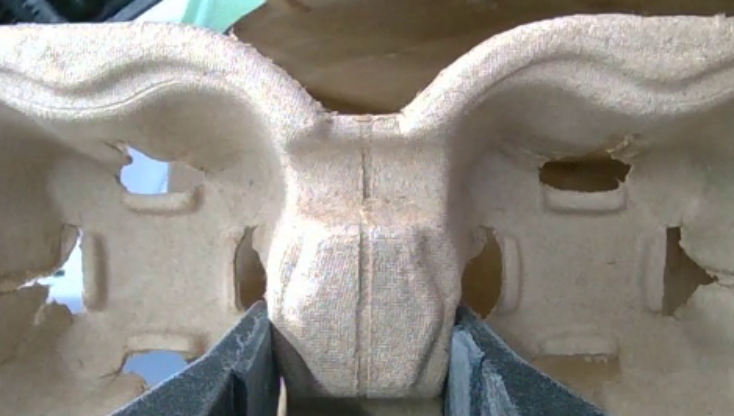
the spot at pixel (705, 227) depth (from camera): 15.6 centimetres
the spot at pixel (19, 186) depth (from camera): 15.2 centimetres
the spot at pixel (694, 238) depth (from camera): 15.8 centimetres
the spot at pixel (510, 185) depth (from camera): 15.2 centimetres
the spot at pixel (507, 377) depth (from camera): 9.7 centimetres
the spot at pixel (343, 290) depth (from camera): 12.4 centimetres
